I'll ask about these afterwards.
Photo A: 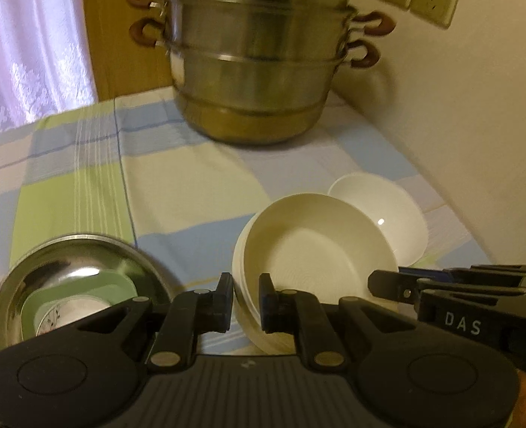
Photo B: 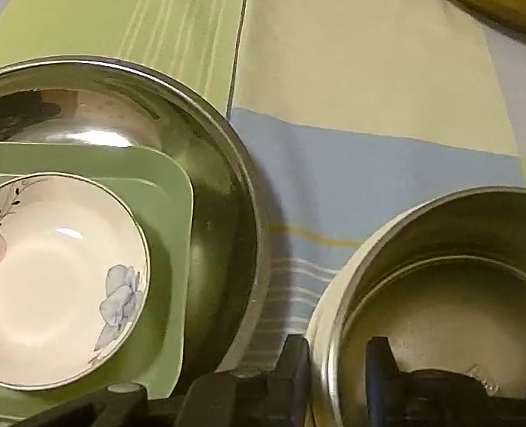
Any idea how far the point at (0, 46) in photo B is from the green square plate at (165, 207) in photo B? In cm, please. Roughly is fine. ~18 centimetres
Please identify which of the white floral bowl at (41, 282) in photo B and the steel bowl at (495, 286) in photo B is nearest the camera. The steel bowl
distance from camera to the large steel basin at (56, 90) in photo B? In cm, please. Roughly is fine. ~28 centimetres
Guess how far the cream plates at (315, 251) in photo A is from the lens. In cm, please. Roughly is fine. ~21 centimetres
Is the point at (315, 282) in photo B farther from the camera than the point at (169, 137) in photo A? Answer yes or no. No
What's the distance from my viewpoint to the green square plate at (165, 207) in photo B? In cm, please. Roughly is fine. ~27 centimetres
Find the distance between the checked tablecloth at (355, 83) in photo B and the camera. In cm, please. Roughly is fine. ~33 centimetres
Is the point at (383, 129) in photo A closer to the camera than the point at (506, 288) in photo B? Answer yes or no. No
